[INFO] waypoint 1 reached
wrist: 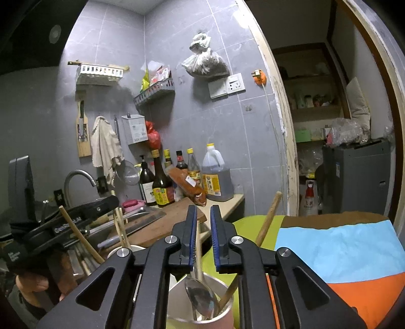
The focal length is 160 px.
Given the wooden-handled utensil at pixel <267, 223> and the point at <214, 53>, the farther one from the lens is the point at <214, 53>.
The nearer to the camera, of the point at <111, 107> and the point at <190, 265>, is the point at <190, 265>.
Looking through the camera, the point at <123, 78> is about 751 millimeters away.
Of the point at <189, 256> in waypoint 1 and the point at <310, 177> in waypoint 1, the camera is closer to the point at <189, 256> in waypoint 1.
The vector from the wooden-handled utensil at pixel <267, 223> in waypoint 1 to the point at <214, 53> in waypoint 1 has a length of 733 millimeters.
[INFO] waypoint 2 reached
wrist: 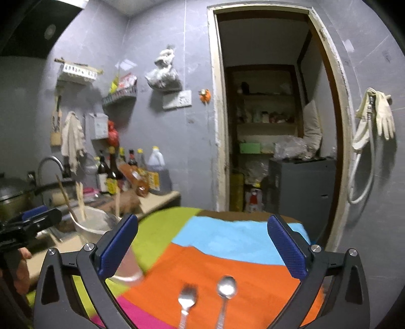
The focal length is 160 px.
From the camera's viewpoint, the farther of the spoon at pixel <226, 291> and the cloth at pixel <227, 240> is the cloth.
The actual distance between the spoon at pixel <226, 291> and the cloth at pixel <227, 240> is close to 161 millimeters.
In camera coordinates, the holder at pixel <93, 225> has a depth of 268 millimeters.
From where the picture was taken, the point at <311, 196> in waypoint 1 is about 1259 millimeters away.
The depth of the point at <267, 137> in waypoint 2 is 1848 millimeters.
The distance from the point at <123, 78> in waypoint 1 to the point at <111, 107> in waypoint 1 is 225 millimeters.
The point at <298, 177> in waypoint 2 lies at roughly 942 millimeters from the camera.
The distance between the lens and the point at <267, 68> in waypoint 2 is 1626 millimeters.
